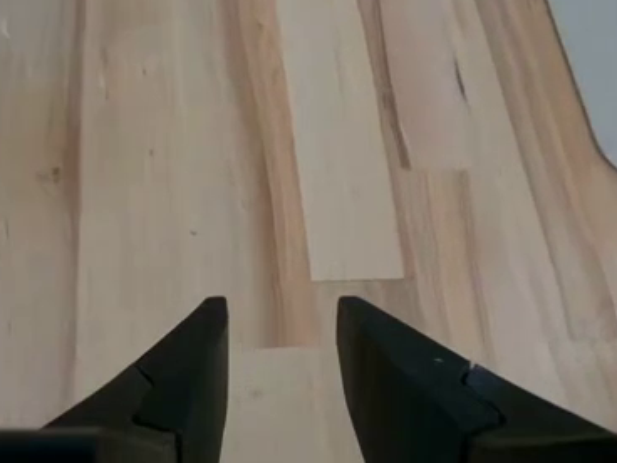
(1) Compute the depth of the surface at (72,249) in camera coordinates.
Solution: 20.4 cm.
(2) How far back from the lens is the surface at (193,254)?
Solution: Approximately 21.6 cm.
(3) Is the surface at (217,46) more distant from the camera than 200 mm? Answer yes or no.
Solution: Yes
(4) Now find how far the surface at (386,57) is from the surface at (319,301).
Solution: Somewhere around 13.2 cm.
